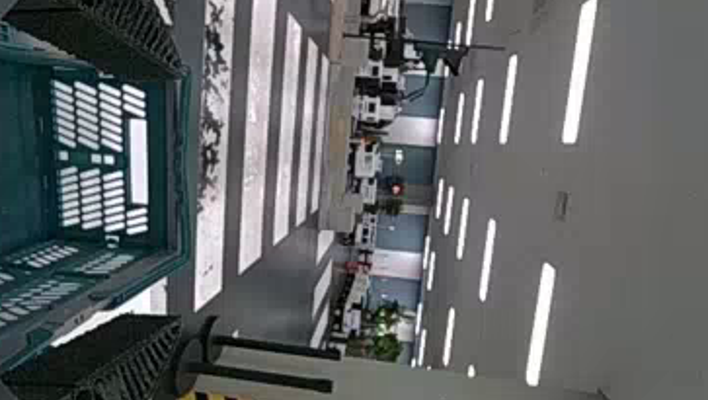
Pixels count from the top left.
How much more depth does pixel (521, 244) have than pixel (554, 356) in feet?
4.1
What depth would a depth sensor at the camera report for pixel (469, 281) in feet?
25.1
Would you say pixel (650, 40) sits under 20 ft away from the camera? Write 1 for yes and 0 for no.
1
